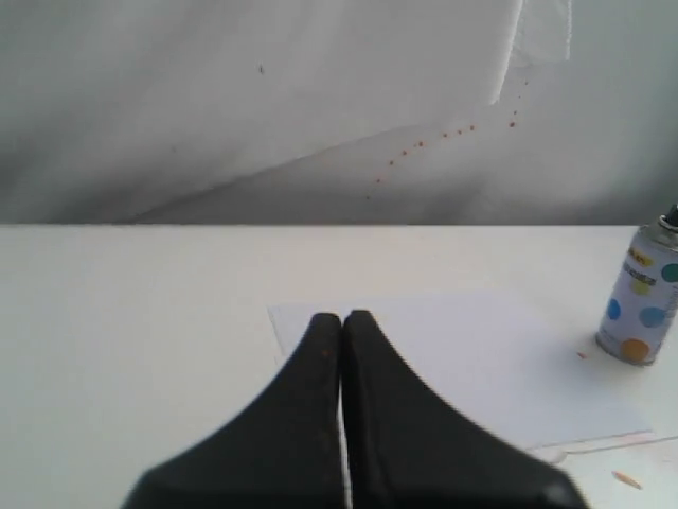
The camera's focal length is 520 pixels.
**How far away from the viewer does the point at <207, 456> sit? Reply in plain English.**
The camera sees the point at <207, 456> at a depth of 2.4 in.

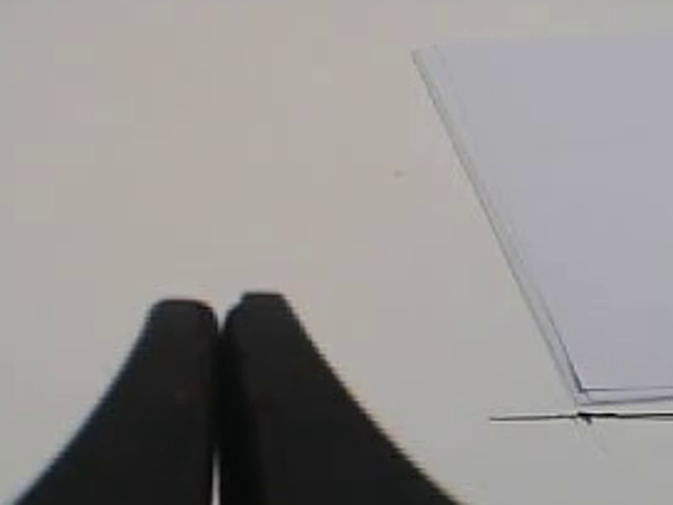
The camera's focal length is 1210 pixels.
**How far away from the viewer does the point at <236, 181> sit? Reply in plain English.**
The camera sees the point at <236, 181> at a depth of 18.9 in.

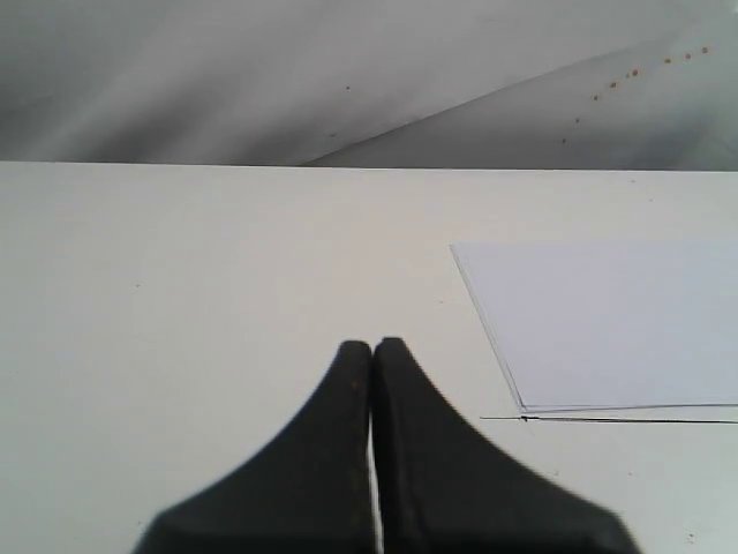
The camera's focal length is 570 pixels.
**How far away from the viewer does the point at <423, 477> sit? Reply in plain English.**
The camera sees the point at <423, 477> at a depth of 2.6 in.

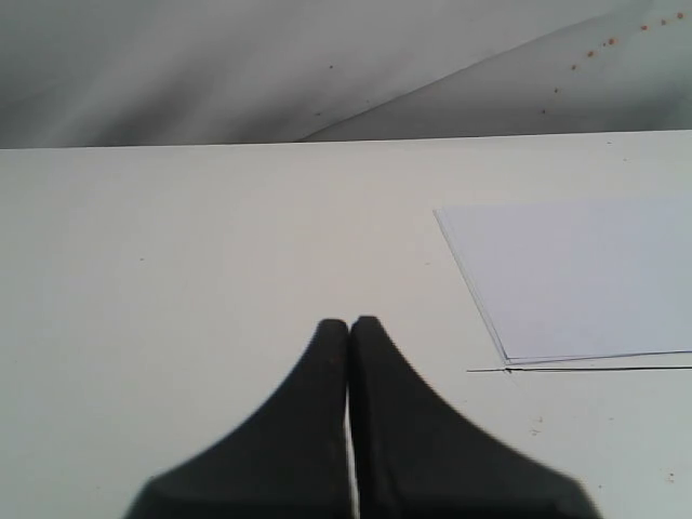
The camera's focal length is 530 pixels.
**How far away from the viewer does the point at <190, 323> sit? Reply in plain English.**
The camera sees the point at <190, 323> at a depth of 16.6 in.

